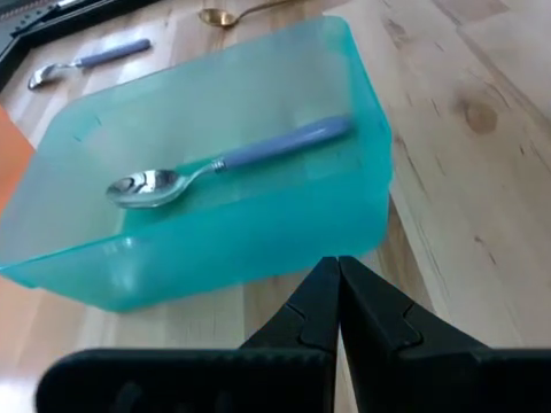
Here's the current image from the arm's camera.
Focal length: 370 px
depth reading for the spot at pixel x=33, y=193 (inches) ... 8.2
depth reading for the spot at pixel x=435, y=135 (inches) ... 8.4
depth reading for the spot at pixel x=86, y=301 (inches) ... 7.6
